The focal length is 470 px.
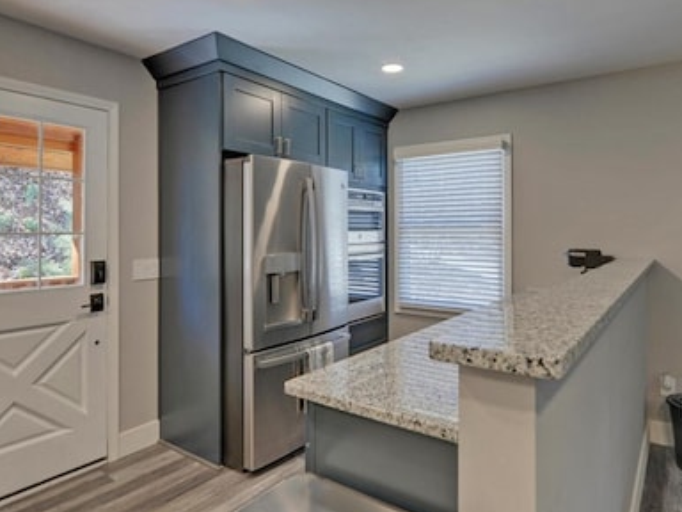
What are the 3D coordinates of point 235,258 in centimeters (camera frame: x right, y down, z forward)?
(-61, 1, 278)

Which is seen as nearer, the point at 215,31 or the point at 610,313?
the point at 610,313

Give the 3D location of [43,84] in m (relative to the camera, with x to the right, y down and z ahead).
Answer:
(-1.61, -0.93, 2.56)

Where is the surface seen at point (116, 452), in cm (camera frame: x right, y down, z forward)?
(-134, 116, 296)

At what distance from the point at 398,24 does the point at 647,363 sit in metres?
2.66

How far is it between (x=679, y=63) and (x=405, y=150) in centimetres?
201

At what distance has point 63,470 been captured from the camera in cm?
274

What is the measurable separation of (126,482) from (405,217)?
9.08 feet

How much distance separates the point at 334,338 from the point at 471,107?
2127 millimetres

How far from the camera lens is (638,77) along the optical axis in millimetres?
3072

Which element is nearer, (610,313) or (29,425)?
(610,313)

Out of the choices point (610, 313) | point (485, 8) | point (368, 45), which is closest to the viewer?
point (610, 313)

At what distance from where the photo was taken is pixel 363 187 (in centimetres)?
393

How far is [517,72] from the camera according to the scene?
3134mm

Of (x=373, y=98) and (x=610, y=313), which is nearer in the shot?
(x=610, y=313)

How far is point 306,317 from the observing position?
3068mm

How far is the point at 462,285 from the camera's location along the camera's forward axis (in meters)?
3.89

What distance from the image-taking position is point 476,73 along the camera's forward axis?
10.4 ft

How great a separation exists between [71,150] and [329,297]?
5.87 ft

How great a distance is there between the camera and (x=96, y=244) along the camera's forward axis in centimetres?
282

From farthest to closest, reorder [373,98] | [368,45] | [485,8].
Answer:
1. [373,98]
2. [368,45]
3. [485,8]

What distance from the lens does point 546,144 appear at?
3443 millimetres

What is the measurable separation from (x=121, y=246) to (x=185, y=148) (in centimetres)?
71
